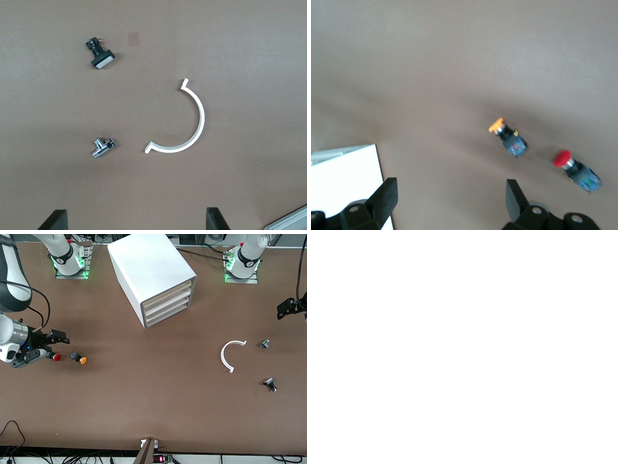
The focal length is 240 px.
Operator: Guess how far the surface at (4, 195) is from the lens. Tell me briefly.
Robot: Approximately 58.3 centimeters.
Operator: Give me the depth of the surface at (256, 152). Tell me briefly.
Robot: Close to 56.5 centimeters.
Operator: Give me the depth of the surface at (136, 100). Tell me briefly.
Robot: Looks like 55.4 centimeters.
Operator: Estimate depth: the surface at (152, 84). Tell me briefly.
Robot: 54.9 centimeters.
Operator: The surface at (99, 176): less than 30 centimeters from camera?
Robot: no
Operator: Quick one: depth of the surface at (127, 11)? Tell me briefly.
Robot: Looks like 53.2 centimeters.
Operator: Distance of the surface at (203, 47) from camera < 100 centimeters?
Robot: yes
